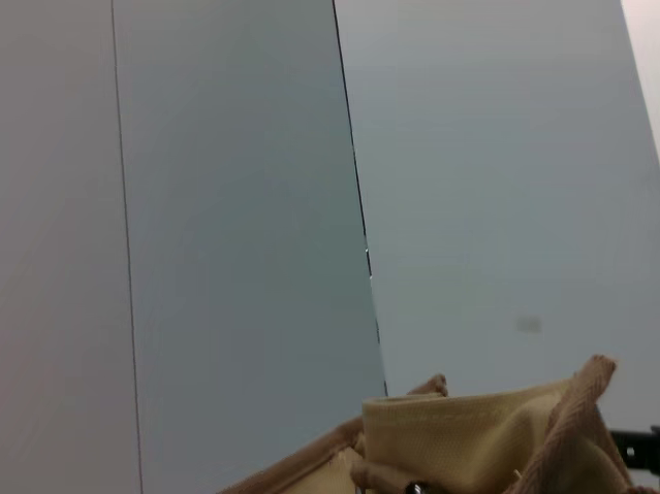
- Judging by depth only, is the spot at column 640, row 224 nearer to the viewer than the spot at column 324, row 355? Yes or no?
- no
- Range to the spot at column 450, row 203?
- 0.709 m
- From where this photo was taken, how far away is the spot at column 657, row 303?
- 0.703 m
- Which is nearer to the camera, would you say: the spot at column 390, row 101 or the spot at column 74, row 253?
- the spot at column 74, row 253
